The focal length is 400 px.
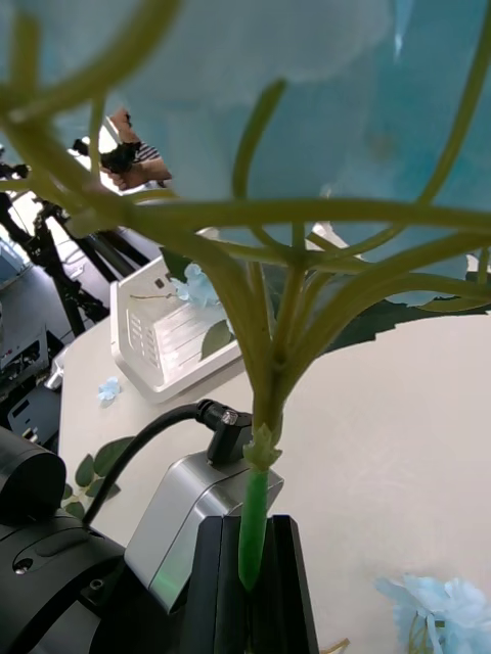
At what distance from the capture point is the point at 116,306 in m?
0.732

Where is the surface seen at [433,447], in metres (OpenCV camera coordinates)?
(0.203, 0.125, 0.420)

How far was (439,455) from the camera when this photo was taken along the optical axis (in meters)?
0.411

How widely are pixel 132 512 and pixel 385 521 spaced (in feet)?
1.089

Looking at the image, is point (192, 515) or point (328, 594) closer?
point (192, 515)

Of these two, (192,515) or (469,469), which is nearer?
(192,515)

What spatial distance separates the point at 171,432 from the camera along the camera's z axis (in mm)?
614

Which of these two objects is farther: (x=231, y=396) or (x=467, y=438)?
(x=231, y=396)

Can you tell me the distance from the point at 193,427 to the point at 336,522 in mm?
257

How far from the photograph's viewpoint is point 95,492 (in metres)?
0.594

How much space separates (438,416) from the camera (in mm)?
439

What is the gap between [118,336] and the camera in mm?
645

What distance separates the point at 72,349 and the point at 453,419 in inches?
32.52

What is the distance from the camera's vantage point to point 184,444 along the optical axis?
0.585 m

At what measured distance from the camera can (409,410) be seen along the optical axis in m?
0.459

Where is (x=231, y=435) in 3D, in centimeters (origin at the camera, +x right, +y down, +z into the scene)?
(-0.3, 3.5, 13.2)

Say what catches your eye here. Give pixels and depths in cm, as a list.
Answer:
- bench (410, 429): 44.4 cm
- white box (168, 337): 78.0 cm

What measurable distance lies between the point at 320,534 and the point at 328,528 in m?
0.011
